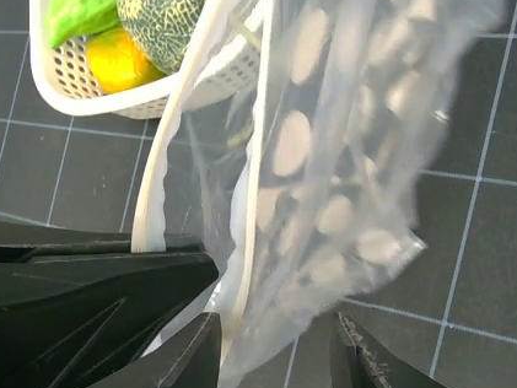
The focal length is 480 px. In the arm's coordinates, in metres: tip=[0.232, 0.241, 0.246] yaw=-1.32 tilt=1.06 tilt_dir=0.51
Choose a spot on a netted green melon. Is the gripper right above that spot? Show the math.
Netted green melon: at (161, 4)
Where the gripper would land: (410, 328)
Gap right in the picture: about -0.140 m
Gap up in the picture: about 0.222 m
Picture right, in the arm's axes = (cos(yaw), sin(yaw)) = (cos(-1.32), sin(-1.32)) = (0.248, -0.969)
Picture up, in the arm's axes = (-sin(yaw), cos(yaw)) = (0.969, 0.248)
Move = gap right * picture right + gap up * picture up = -0.140 * (0.248, -0.969) + 0.222 * (0.969, 0.248) = (0.180, 0.191) m
Target = tip + move = (0.232, 0.241) + (0.180, 0.191) = (0.412, 0.432) m
Length of the move = sqrt(0.180^2 + 0.191^2) = 0.262 m
Lined up (within 0.02 m)? 0.262 >= 0.02, so no
